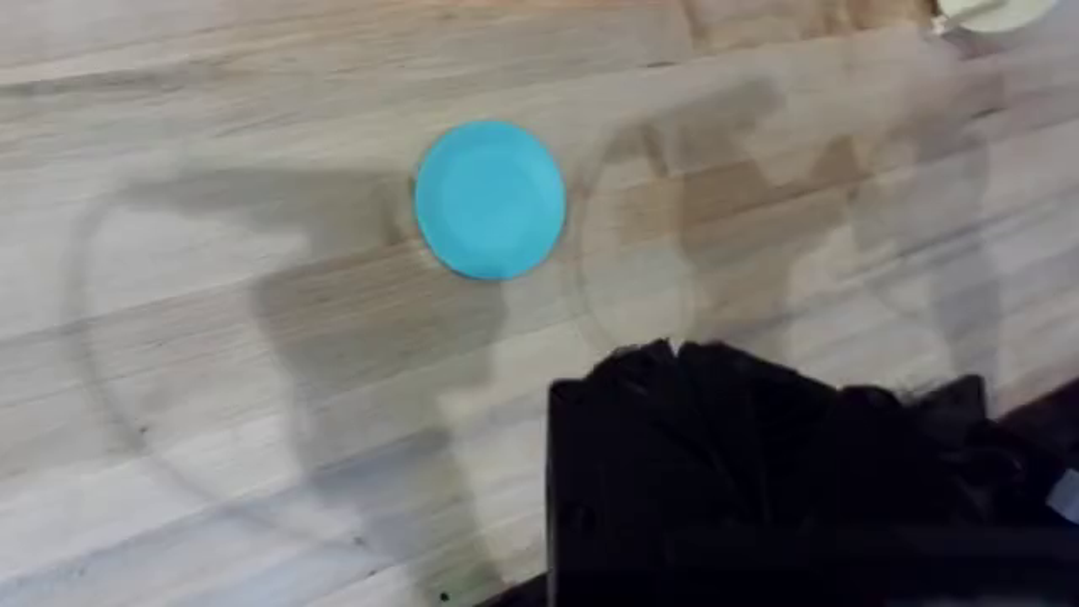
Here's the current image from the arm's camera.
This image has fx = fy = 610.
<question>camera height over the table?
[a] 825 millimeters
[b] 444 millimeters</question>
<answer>b</answer>
